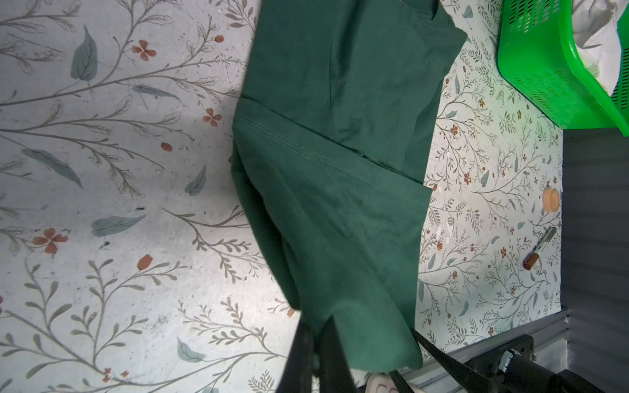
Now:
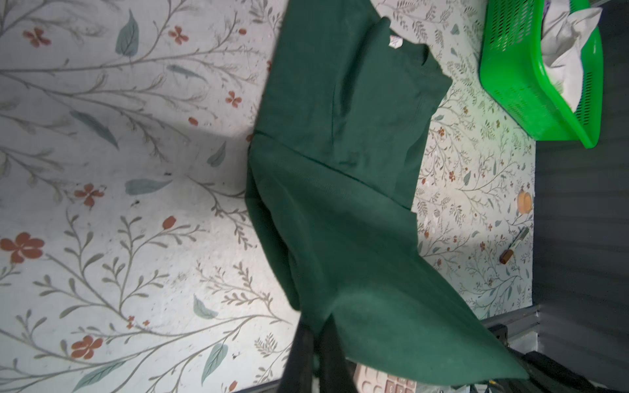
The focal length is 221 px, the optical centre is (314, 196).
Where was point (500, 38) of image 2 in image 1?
[521, 18]
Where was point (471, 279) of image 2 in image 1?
[491, 290]
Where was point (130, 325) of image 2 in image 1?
[106, 378]
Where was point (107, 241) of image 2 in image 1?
[75, 289]
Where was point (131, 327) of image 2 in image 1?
[108, 380]
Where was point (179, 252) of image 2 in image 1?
[158, 294]
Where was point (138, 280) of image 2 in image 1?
[113, 328]
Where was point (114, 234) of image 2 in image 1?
[82, 281]
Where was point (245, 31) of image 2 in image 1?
[222, 38]
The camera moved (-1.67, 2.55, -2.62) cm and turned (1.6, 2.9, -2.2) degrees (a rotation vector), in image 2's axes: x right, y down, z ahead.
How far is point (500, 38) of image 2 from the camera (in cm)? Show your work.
Same point in image 1: (521, 18)
Lens distortion: small, but non-square pixels can throw off triangulation
Depth ≈ 40.5 cm
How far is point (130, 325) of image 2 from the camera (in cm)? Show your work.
Same point in image 1: (106, 378)
Lens distortion: small, but non-square pixels can throw off triangulation
Depth ≈ 17.3 cm
